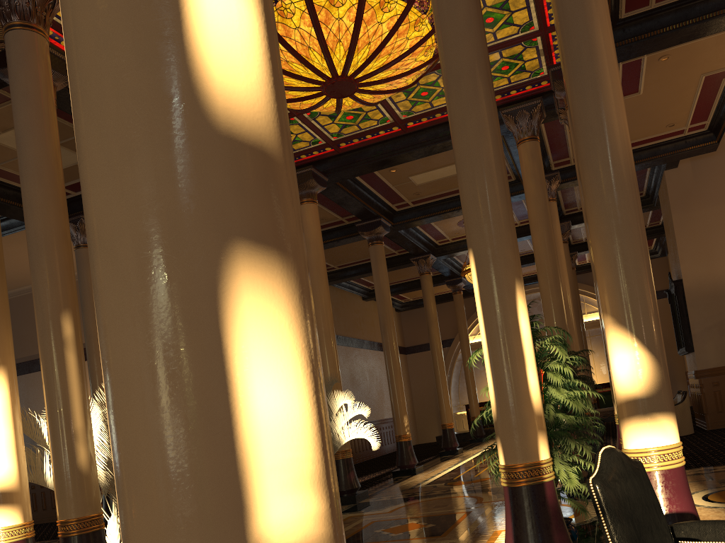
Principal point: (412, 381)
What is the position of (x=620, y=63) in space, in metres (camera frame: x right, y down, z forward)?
(3.14, -4.86, 9.42)

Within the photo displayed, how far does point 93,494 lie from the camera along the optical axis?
5414mm

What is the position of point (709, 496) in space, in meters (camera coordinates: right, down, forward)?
(3.20, 1.23, 6.56)

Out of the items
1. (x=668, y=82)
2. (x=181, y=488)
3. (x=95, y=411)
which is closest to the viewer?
(x=181, y=488)

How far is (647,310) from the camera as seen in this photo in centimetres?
391

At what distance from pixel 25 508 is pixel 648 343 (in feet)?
18.2

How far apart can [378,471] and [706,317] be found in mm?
8664

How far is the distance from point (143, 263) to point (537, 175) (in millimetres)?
9580

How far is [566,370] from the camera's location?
5.02 metres

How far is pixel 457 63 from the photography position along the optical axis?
14.0 feet

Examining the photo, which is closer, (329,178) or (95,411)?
(95,411)

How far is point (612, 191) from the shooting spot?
3947 mm

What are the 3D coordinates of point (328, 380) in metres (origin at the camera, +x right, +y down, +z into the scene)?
(-1.40, 0.00, 10.39)

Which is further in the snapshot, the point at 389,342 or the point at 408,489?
the point at 389,342

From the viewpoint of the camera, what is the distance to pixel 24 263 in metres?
14.6

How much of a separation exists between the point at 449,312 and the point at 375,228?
13.1 meters

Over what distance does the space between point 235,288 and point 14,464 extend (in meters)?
5.90

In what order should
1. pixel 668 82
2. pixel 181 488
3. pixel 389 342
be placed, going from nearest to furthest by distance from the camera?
1. pixel 181 488
2. pixel 668 82
3. pixel 389 342

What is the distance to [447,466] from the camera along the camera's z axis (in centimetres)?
1441

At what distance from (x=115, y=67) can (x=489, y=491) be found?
29.3 ft

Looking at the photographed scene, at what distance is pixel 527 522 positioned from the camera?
4075mm

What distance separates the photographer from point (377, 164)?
1106cm

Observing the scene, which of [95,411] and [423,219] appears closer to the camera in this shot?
[95,411]
